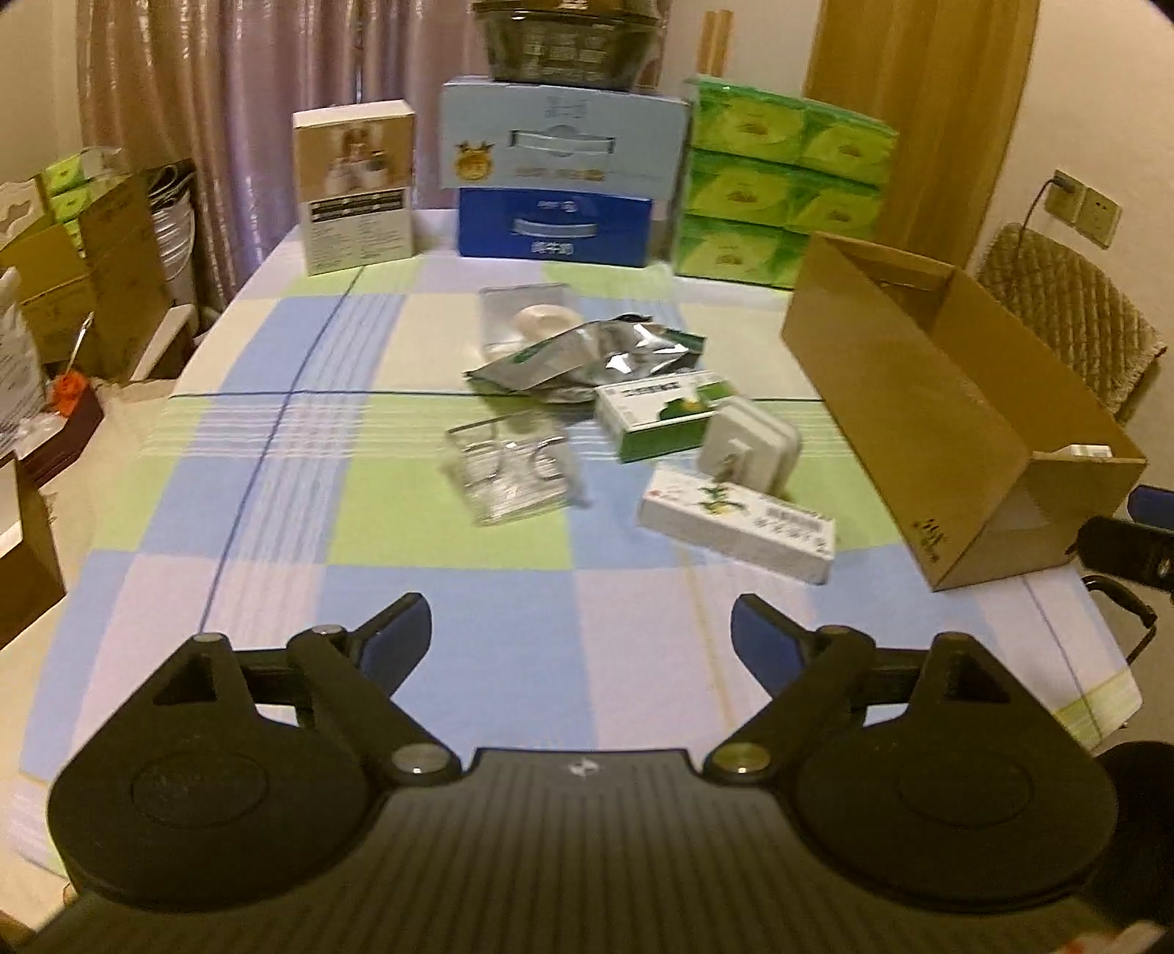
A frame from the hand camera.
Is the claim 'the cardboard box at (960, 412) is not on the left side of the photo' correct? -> Yes
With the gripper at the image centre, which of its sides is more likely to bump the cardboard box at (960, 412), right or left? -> Right
